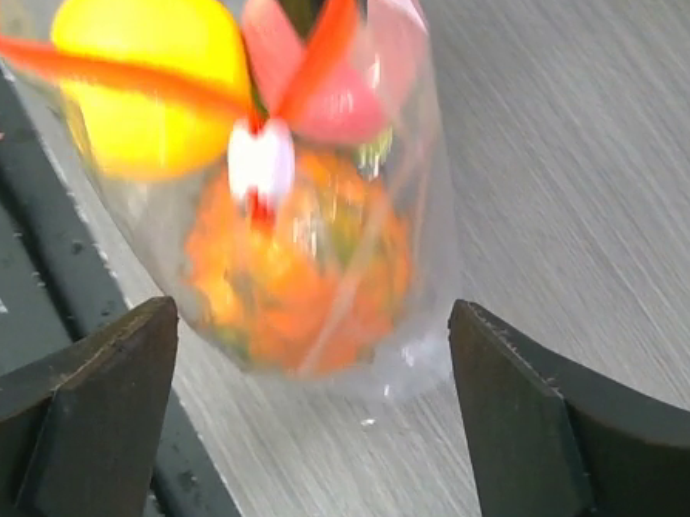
How much lateral travel brings the tool tip in line with the round yellow fruit?
Left 60mm.

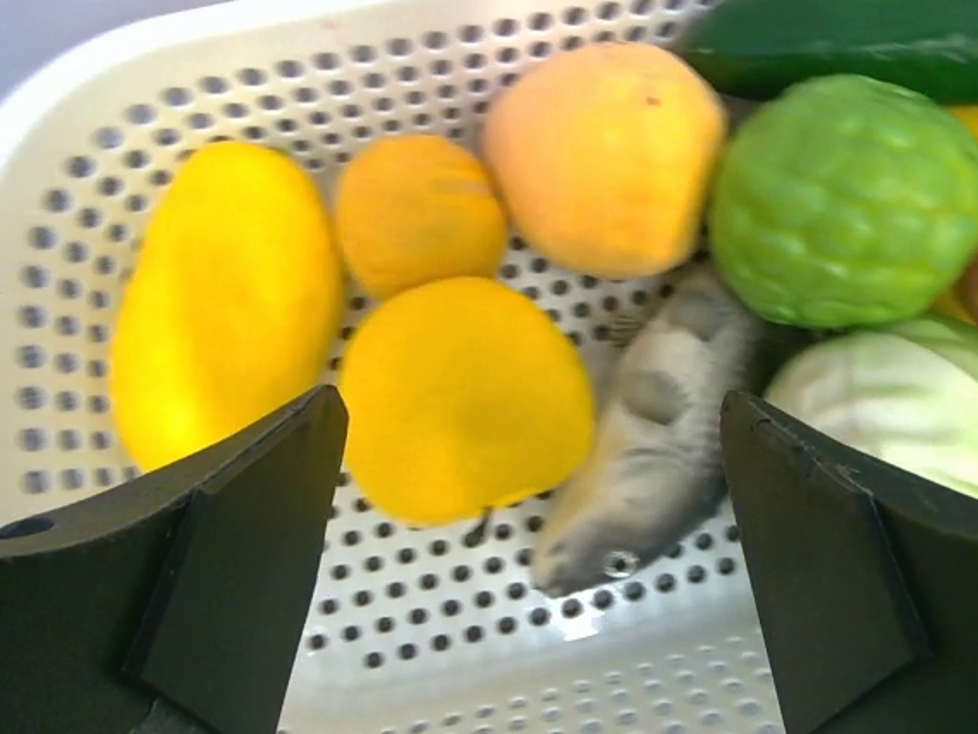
How much lateral travel brings the tool tip in line with the round yellow fruit at 464,389?
Left 20mm.

